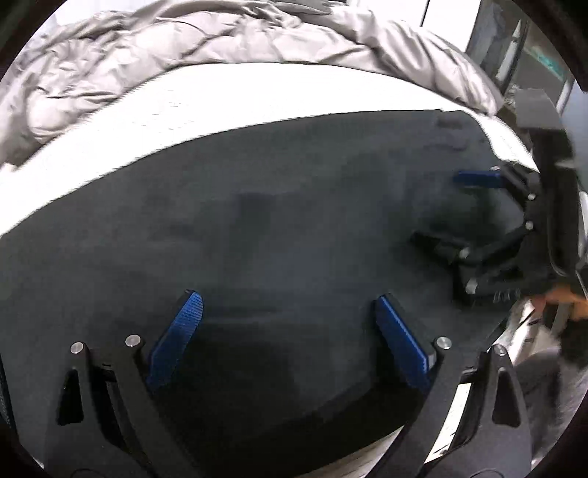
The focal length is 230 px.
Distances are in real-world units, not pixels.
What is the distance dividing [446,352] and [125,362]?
11.8 cm

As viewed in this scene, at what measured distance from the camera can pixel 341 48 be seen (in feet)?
1.524

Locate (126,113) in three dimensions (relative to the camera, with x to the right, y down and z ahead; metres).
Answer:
(-0.279, -0.212, 0.280)

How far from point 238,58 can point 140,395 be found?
0.666 meters

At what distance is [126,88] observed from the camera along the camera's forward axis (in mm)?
332

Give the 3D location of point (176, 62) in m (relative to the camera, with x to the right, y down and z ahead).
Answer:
(-0.277, -0.433, 0.397)

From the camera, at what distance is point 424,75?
43.6cm

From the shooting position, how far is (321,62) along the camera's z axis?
0.480 meters

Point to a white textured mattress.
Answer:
(228, 99)

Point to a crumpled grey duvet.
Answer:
(191,40)

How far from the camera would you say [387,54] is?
435 millimetres

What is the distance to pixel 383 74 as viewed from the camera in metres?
0.490

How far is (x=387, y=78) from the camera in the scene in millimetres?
487

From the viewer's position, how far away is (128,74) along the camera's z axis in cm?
31.6

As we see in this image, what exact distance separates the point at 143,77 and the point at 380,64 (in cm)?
62.0
